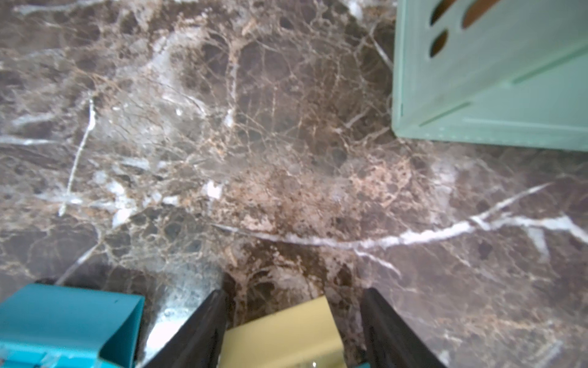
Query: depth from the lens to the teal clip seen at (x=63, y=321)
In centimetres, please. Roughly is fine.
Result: approximately 8 cm
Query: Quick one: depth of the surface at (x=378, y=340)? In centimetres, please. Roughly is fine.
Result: approximately 8 cm
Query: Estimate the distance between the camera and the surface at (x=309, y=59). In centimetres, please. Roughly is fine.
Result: approximately 10 cm
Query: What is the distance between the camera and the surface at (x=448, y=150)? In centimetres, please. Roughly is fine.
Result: approximately 10 cm
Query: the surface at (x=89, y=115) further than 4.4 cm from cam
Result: yes
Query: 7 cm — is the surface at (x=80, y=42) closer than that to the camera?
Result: no
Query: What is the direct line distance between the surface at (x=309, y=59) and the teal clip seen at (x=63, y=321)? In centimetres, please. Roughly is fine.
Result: approximately 15 cm
